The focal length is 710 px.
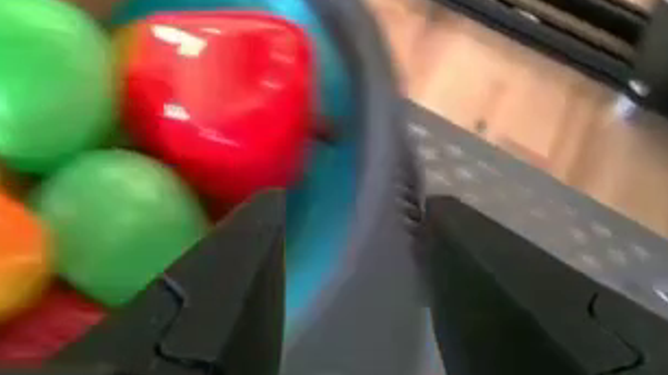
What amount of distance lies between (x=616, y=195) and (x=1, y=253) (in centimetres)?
41.2

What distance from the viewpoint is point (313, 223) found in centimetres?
19.3

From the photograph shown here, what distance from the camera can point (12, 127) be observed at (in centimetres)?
16.5

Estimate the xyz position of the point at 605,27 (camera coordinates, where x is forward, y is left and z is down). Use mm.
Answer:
(533, -203, -121)

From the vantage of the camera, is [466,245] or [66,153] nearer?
[466,245]

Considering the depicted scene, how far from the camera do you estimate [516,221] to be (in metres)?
0.28

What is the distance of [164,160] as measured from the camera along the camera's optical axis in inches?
7.57

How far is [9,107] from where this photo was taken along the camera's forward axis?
16.2 centimetres

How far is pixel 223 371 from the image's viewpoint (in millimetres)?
61

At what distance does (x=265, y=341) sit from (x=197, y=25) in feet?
0.43

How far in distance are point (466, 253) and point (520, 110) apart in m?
0.42

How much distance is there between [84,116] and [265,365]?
113 mm

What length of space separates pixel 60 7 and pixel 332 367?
0.371ft

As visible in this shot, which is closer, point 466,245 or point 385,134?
point 466,245

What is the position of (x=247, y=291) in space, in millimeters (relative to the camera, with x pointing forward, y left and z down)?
(73, 9, 10)

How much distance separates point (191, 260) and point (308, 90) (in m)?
0.12

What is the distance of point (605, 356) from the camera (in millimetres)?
64

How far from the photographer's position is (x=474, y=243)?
0.291 ft

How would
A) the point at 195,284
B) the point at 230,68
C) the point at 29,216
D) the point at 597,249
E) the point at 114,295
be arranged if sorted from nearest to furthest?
the point at 195,284 → the point at 29,216 → the point at 114,295 → the point at 230,68 → the point at 597,249

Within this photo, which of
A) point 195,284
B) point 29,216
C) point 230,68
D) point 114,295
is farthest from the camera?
point 230,68

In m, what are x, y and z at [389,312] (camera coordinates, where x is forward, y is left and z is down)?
(0.168, -0.012, 0.028)

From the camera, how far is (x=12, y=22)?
0.16 meters

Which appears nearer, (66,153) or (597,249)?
(66,153)
